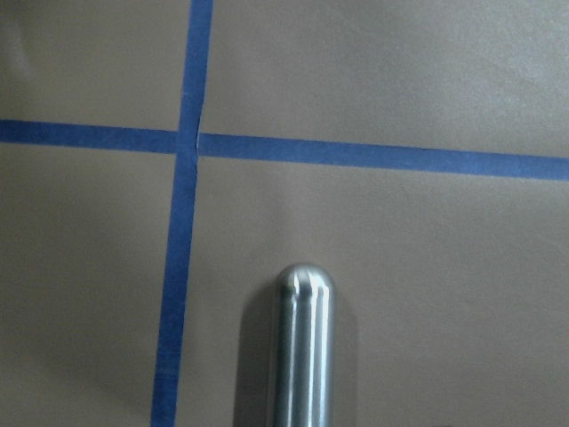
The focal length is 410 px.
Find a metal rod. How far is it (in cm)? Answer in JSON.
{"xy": [303, 335], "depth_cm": 14.9}
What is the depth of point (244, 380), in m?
0.164
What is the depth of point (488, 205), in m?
0.171
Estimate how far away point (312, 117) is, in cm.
17.5
